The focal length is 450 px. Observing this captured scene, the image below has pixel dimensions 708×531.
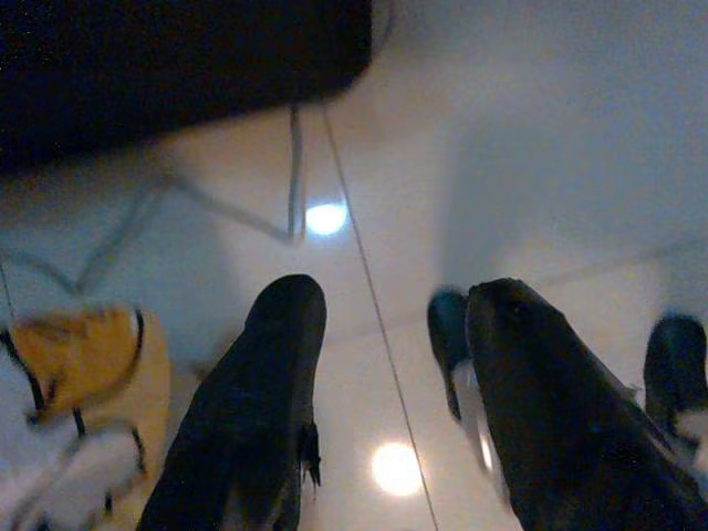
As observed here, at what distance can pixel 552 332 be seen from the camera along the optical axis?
0.075 metres

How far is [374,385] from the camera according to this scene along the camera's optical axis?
64.0cm

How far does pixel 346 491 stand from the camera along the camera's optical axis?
64.7cm

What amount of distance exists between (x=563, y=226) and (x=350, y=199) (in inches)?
11.59

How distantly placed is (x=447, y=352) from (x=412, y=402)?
10.3 cm

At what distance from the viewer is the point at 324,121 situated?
0.638 m

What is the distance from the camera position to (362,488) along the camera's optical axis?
645mm

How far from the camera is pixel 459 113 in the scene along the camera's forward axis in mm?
620

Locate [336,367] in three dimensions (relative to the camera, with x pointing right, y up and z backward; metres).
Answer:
(-0.030, -0.148, -0.647)

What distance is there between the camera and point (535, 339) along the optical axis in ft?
0.245

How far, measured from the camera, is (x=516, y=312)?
82 mm

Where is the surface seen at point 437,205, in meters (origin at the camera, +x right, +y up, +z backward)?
(0.110, 0.082, -0.626)

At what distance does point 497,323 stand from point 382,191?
56.1 centimetres

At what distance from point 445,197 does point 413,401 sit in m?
0.288

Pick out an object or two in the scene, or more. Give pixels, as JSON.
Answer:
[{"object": "grey cable", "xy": [220, 210]}]
